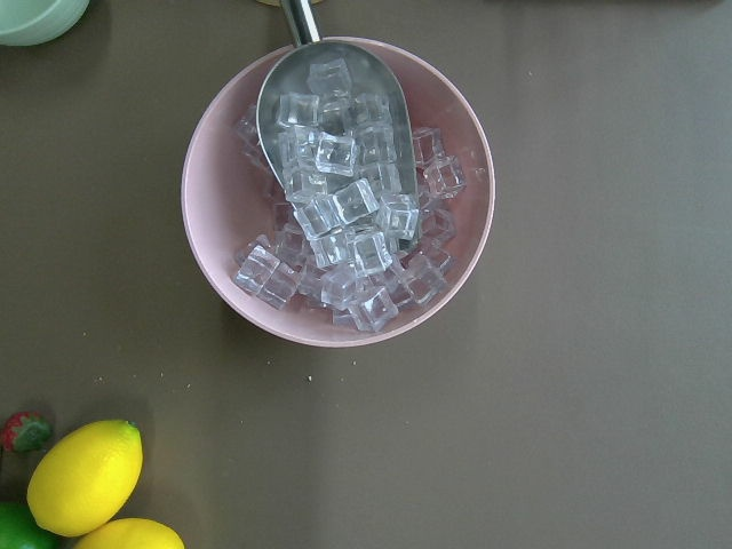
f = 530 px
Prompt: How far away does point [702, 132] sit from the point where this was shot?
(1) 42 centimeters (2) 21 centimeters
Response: (1) 42 centimeters

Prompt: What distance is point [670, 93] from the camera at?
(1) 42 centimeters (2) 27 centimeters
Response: (1) 42 centimeters

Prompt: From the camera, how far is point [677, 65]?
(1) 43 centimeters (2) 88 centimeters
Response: (1) 43 centimeters

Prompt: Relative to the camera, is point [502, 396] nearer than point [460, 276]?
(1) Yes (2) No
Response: (2) No

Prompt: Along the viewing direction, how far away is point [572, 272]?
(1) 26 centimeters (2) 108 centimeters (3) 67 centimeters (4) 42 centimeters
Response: (4) 42 centimeters

